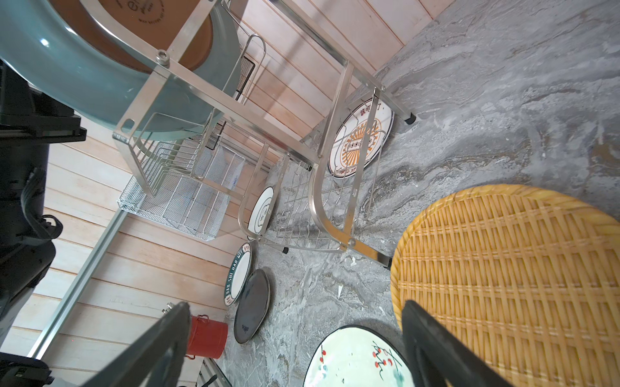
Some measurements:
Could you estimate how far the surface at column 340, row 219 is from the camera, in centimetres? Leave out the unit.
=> 42.5
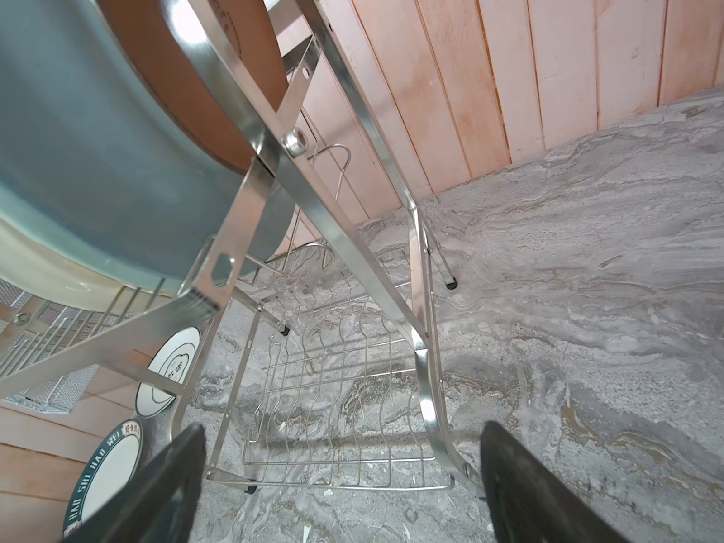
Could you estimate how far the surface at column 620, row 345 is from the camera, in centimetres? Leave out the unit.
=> 31.4
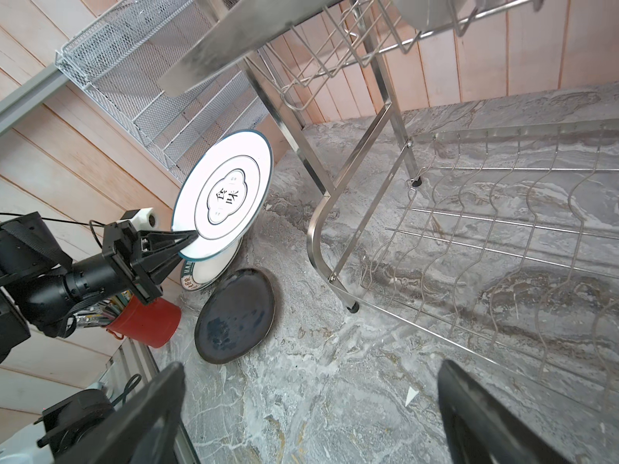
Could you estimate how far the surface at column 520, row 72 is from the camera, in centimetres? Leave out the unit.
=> 43.4
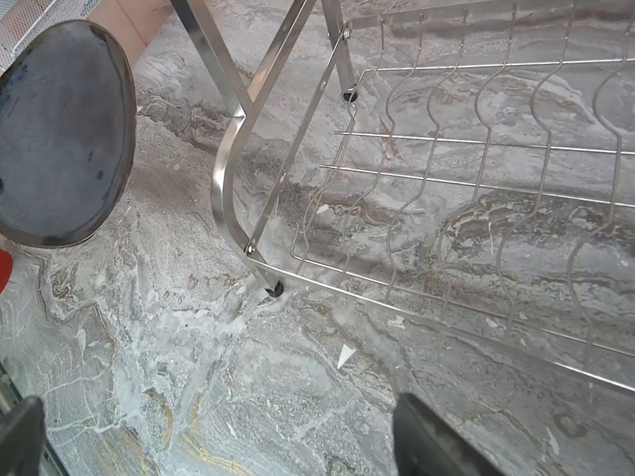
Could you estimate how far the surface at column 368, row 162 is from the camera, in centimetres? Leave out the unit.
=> 38.7
